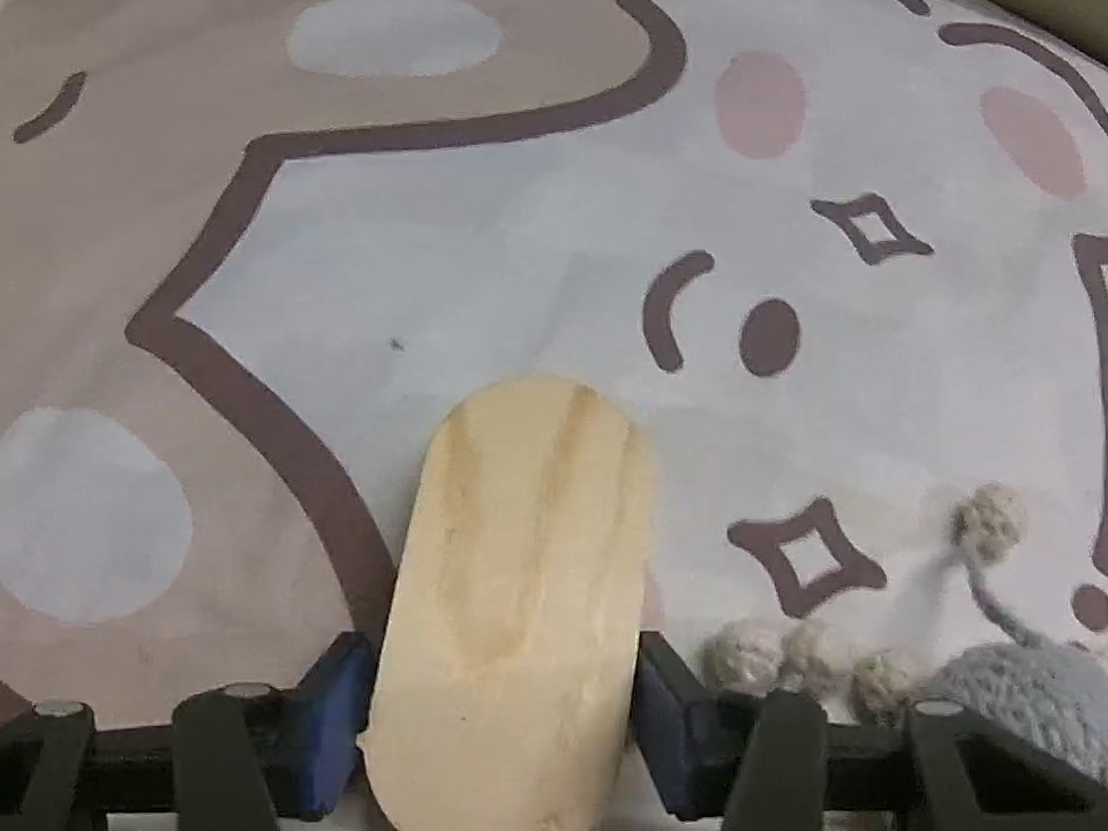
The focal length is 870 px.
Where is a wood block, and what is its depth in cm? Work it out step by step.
Position in the image: (492, 743)
Edge pixels: (394, 597), (635, 651)
Apparent size = sqrt((635 - 394)^2 + (651 - 597)^2) = 247 px
True size ≈ 3.8 cm
Distance = focal length * true size / apparent size = 870 * 3.8 / 247 = 13.4 cm
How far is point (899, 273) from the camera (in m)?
0.215
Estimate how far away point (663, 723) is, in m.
0.113
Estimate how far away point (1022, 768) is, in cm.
7.5
